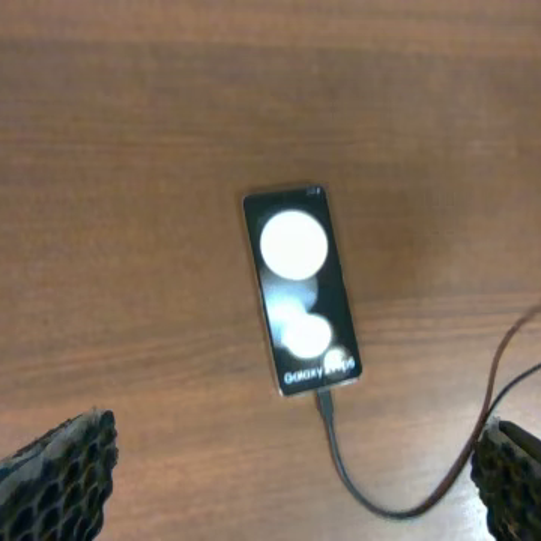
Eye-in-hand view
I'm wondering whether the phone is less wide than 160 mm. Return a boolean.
true

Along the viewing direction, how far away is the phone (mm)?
396 mm

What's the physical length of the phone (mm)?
163 mm

